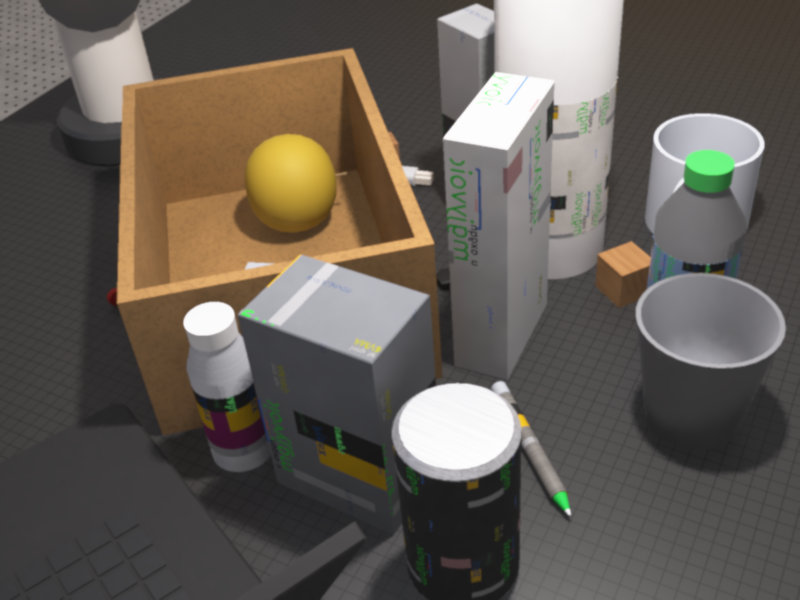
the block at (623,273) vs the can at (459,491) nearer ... the can
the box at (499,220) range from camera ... 58.7 cm
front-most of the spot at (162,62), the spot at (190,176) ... the spot at (190,176)
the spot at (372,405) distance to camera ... 50.9 cm
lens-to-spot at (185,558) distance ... 56.4 cm
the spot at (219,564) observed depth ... 55.9 cm
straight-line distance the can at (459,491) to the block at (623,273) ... 30.1 cm
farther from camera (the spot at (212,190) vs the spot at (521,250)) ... the spot at (212,190)
